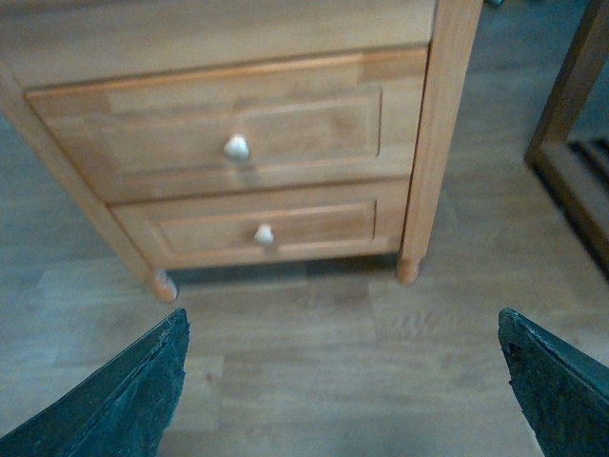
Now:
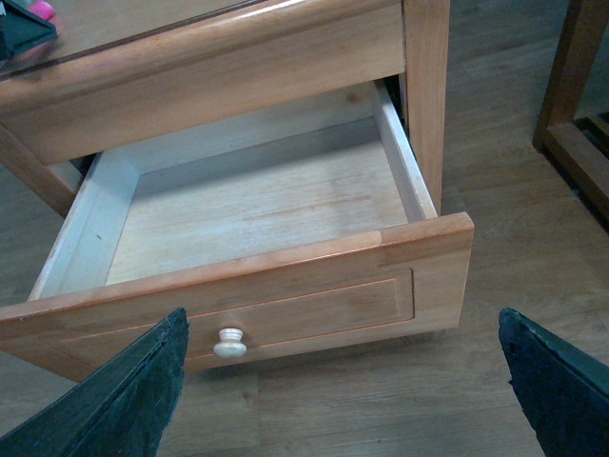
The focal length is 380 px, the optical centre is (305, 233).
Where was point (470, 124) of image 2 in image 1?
[465, 134]
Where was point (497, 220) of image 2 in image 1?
[483, 228]
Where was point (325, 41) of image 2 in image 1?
out of view
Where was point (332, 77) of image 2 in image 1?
[356, 35]
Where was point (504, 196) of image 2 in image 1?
[492, 207]
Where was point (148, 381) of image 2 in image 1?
on the gripper
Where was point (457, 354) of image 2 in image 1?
[433, 355]
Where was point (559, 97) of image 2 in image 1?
[556, 116]
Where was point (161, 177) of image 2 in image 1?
hidden
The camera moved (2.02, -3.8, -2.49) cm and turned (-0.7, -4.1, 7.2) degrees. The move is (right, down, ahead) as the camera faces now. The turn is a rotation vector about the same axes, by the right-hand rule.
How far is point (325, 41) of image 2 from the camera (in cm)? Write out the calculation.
Same point in image 1: out of view, so can't triangulate
Depth by eye ≈ 31.8 cm
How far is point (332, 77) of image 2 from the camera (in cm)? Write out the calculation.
Same point in image 1: (356, 35)
Lens distortion: small
Without the rotation = (356, 35) rotated by (0.7, 4.1, -7.2) degrees = (358, 20)
Disparity in y = 20 − 77 = -57 px
Pixels from centre = 20 − 233 = -213 px
Depth = (focal length × move down − pixels from centre × move ahead) / disparity = (380 × (-3.8) − (-213) × (-2.49)) / (-57) = (-1444 − 530.37) / (-57) = -1974.37 / (-57) = 34.6 cm
